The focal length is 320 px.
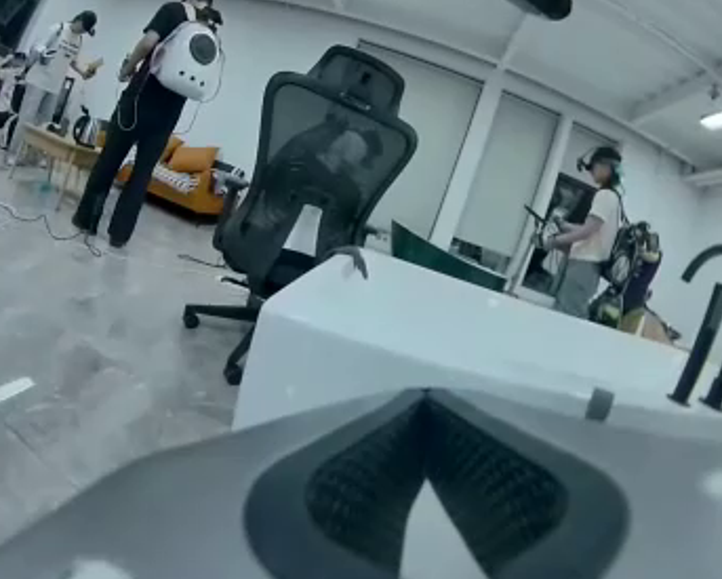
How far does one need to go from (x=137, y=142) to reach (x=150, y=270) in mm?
761

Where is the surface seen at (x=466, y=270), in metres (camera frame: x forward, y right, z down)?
(2.542, 0.874, -0.144)

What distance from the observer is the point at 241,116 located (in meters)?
3.160

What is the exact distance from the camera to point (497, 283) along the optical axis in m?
2.585

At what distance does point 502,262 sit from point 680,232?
2.518 m

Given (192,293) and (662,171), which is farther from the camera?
(662,171)

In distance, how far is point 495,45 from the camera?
2.482 m

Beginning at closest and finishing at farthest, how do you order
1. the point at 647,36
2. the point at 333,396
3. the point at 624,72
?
1. the point at 333,396
2. the point at 647,36
3. the point at 624,72

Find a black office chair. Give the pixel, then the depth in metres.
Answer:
[314, 188], 0.959 metres

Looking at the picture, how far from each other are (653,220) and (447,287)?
3789mm

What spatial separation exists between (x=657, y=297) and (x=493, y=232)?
236.3 centimetres

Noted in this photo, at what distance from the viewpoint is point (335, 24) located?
9.307ft

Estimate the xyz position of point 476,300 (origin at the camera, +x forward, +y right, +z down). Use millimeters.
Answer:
(935, 352, 39)

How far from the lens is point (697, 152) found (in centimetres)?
225.9

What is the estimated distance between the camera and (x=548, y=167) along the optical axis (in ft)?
9.588

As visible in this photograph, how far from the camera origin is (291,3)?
2.665 meters

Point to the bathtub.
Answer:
[430,327]

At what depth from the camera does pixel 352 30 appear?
2.837 m

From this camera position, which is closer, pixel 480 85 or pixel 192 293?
pixel 192 293
